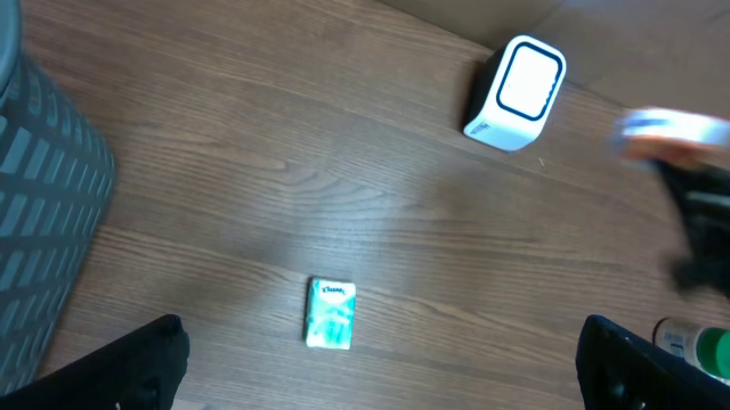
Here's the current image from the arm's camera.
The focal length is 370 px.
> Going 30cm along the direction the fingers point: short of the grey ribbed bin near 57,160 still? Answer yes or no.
No.
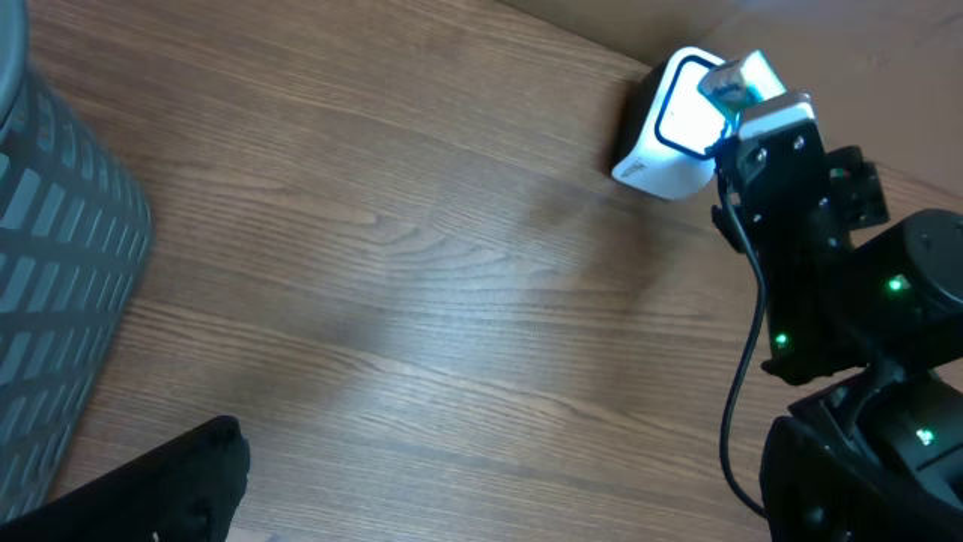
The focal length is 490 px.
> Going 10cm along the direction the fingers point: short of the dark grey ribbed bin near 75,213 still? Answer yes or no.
Yes.
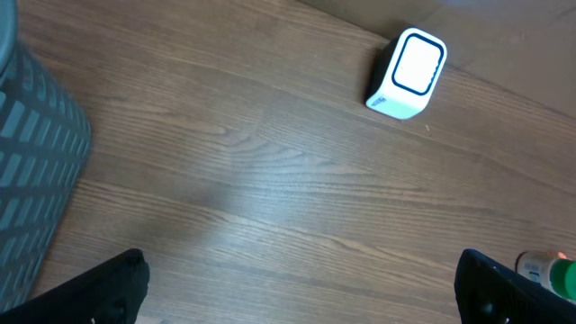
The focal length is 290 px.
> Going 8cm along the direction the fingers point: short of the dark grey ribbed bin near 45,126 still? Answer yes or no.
Yes.
